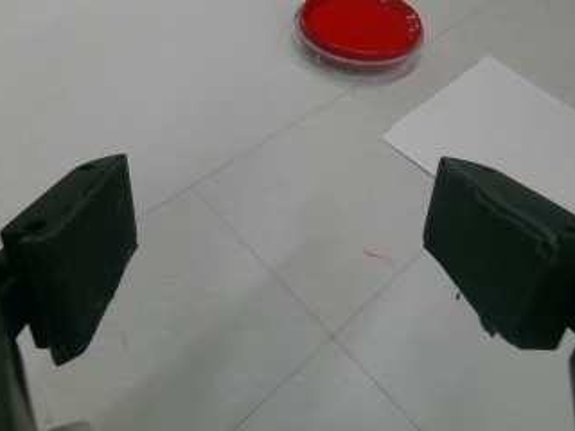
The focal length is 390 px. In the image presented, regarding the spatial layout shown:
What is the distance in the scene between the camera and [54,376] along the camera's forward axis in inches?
5.14

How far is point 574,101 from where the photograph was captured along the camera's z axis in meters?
0.24

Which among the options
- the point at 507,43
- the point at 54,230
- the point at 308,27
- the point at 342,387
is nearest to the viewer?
the point at 54,230

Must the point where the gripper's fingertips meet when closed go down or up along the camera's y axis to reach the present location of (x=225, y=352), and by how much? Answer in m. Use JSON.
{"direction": "down", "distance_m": 0.055}

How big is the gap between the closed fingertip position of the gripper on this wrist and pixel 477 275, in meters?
0.05

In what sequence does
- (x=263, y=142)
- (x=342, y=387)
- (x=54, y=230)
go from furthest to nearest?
1. (x=263, y=142)
2. (x=342, y=387)
3. (x=54, y=230)

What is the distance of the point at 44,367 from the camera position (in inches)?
5.19

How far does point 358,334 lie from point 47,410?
0.11m

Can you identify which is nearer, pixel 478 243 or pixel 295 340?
pixel 478 243

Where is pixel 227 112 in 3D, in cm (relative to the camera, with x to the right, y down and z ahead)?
(-3.3, -5.6, 21.1)

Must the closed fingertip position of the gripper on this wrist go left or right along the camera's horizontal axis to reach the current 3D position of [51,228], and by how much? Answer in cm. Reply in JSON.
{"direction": "left", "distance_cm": 3.8}

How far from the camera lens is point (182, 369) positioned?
0.14 metres

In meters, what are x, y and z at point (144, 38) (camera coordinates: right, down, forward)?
(-0.091, -0.113, 0.240)

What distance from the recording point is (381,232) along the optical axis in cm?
17.8

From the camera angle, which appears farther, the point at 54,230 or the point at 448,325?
the point at 448,325

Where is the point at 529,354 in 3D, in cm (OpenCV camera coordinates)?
(9.1, 5.3, 15.5)

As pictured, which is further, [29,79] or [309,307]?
[29,79]

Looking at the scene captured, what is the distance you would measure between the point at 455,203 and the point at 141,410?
0.12m

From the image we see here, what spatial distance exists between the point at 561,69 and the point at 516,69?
0.03m

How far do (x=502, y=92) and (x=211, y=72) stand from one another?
0.567 feet

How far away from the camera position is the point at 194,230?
0.554 ft

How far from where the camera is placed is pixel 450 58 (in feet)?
0.84

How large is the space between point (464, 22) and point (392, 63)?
0.09 m

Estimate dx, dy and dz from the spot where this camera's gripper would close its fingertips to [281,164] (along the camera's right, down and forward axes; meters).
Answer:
(0.001, -0.021, 0.087)

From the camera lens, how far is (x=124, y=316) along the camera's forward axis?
0.14 metres

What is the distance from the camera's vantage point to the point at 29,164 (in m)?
0.18

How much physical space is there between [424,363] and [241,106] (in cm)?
15.3
